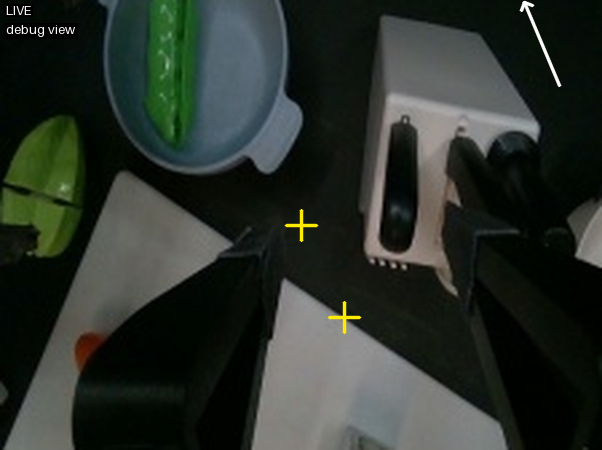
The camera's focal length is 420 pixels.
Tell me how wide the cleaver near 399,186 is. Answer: Best guess: 11 mm.
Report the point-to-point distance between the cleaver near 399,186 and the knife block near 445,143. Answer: Roughly 51 mm in a straight line.
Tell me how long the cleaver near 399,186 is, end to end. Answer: Looks like 54 mm.
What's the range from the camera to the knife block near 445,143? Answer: 195 mm from the camera.
